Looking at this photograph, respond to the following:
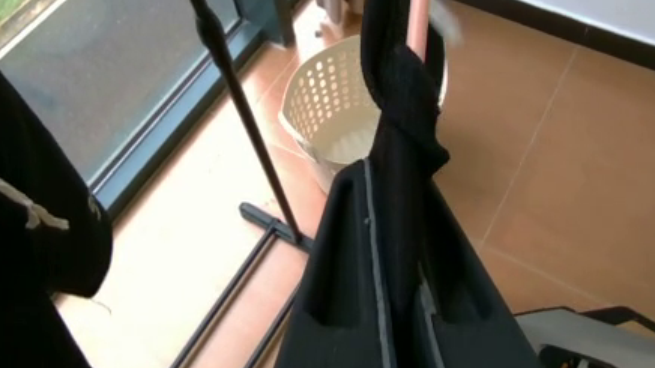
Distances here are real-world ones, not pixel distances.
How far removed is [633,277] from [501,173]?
44.3 centimetres

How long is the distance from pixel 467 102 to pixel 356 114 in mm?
381

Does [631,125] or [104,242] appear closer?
[104,242]

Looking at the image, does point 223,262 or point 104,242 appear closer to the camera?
point 104,242

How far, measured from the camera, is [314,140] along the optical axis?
1457mm

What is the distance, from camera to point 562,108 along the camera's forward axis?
151.4 centimetres

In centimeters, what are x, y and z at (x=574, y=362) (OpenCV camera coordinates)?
(51.4, 37.2, 98.0)

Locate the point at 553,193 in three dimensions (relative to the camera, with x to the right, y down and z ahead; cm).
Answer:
(65.1, 2.6, 137.9)

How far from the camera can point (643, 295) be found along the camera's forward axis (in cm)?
120.8

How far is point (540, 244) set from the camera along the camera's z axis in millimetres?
1312

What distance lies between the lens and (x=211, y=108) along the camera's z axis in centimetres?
169.5

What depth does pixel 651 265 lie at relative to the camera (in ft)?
4.07

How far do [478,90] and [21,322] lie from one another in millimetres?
1440

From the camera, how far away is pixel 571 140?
1.46 meters

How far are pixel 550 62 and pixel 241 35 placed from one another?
41.97 inches

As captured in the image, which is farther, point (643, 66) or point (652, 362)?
point (643, 66)

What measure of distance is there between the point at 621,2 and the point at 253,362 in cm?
152.0

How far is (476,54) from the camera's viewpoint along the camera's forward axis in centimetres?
167.3

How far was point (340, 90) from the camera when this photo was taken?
1423mm

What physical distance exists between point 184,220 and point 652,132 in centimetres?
143.8

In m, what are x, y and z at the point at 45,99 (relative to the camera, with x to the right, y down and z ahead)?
(-0.715, -0.213, 1.270)
